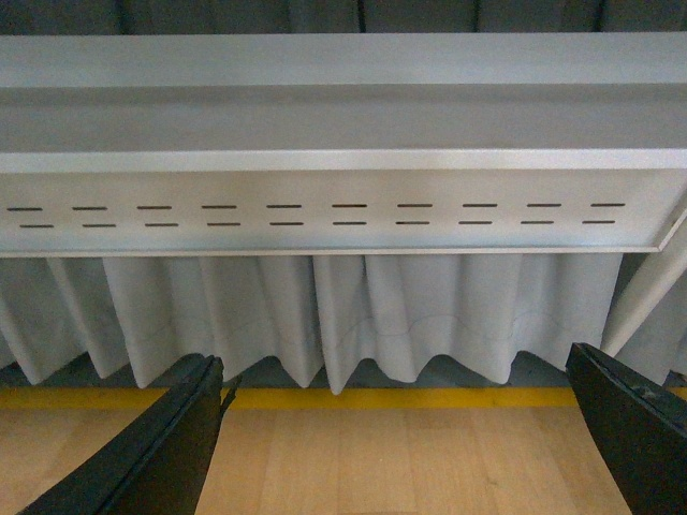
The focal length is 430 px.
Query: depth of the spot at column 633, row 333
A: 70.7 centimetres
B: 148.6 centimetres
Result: A
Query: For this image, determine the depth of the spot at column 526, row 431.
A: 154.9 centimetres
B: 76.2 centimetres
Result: B
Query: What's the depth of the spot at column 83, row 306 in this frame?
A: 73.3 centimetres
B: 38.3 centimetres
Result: A
